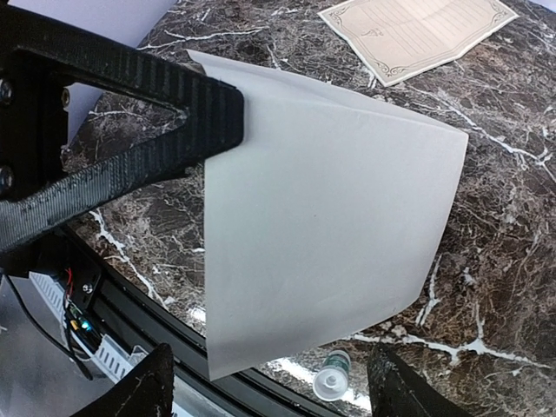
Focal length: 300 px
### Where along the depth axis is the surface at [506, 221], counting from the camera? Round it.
24 cm

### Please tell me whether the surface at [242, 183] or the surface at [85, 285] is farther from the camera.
the surface at [85, 285]

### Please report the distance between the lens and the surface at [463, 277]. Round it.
24 cm

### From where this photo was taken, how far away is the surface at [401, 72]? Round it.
32 cm

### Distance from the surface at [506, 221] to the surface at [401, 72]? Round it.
22 cm

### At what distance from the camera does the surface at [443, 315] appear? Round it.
23 cm

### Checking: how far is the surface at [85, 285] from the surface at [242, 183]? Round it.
37 cm

